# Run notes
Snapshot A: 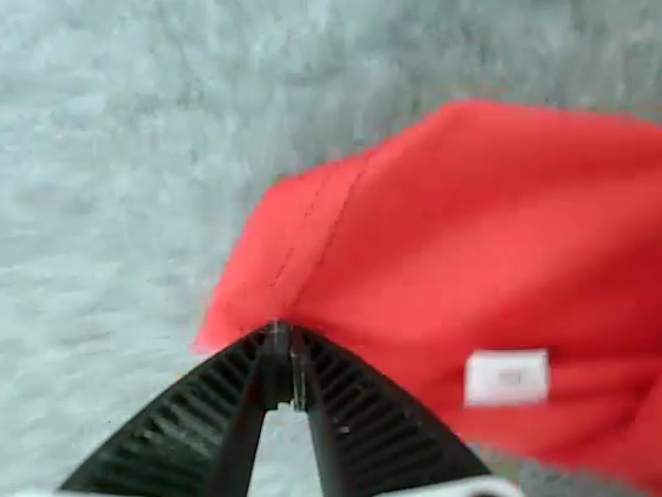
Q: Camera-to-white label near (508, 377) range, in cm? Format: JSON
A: {"estimate_cm": 13.5}
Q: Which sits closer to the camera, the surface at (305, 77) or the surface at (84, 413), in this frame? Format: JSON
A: {"estimate": "surface at (305, 77)"}
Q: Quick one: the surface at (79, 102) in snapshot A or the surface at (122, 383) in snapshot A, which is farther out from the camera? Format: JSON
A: {"estimate": "surface at (122, 383) in snapshot A"}
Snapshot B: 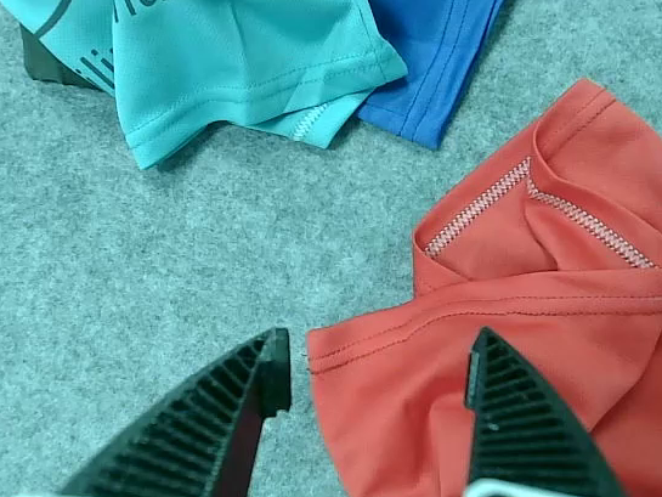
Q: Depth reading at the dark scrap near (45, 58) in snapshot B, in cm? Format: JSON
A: {"estimate_cm": 25.6}
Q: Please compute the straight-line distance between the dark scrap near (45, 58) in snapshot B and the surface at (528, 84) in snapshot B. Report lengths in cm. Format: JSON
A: {"estimate_cm": 22.7}
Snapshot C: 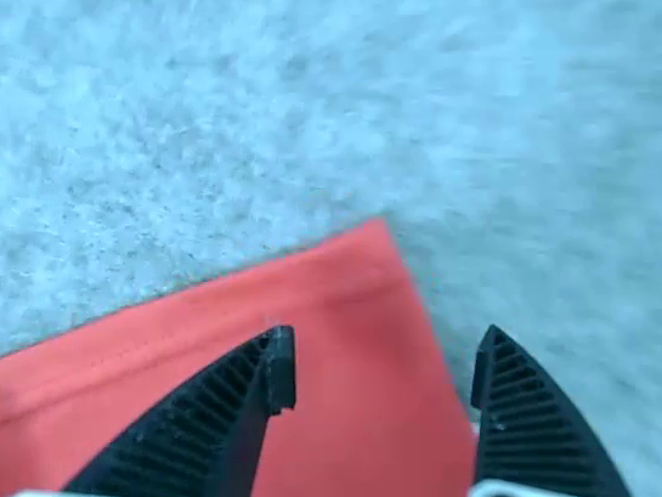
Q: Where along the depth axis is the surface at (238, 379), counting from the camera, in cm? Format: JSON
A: {"estimate_cm": 10.9}
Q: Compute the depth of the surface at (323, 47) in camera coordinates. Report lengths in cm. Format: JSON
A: {"estimate_cm": 13.0}
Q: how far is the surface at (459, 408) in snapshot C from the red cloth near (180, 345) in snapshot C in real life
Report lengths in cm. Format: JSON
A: {"estimate_cm": 8.2}
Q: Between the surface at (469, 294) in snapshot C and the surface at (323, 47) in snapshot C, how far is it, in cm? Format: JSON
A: {"estimate_cm": 7.6}
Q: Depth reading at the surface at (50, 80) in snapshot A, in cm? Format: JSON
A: {"estimate_cm": 11.8}
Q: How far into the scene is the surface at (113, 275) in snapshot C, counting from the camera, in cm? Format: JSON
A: {"estimate_cm": 14.2}
